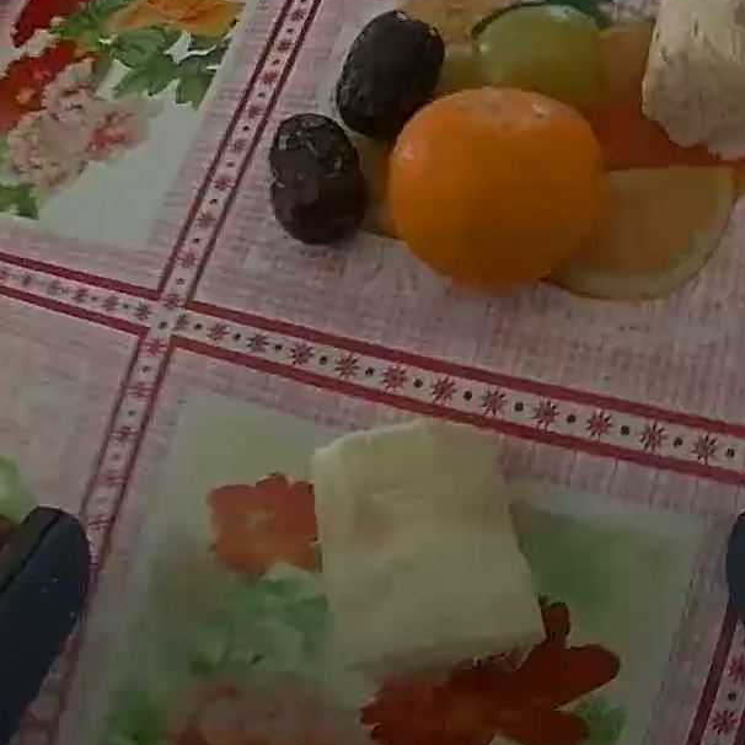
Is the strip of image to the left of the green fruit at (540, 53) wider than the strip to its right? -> yes
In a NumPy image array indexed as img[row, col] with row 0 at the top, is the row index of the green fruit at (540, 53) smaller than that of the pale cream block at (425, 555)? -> yes
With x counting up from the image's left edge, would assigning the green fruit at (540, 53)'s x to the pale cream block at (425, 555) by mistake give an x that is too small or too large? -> too large
